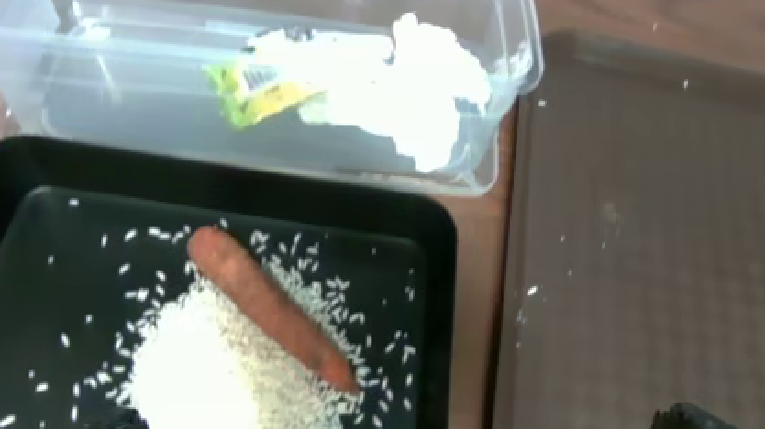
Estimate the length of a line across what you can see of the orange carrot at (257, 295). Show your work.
True size ≈ 12.4 cm
Endpoints: (194, 232), (355, 393)
Size in the image = √((355 − 194)² + (393 − 232)²) = 228 px
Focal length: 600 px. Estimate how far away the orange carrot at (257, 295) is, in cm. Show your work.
Distance = focal length × true size / size in the image = 600 × 12.4 / 228 = 32.6 cm
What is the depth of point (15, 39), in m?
0.288
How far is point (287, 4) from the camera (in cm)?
42.7
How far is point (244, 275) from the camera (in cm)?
32.1
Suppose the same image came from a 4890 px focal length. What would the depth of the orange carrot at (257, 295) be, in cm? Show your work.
Distance = focal length × true size / size in the image = 4890 × 12.4 / 228 = 265.9 cm
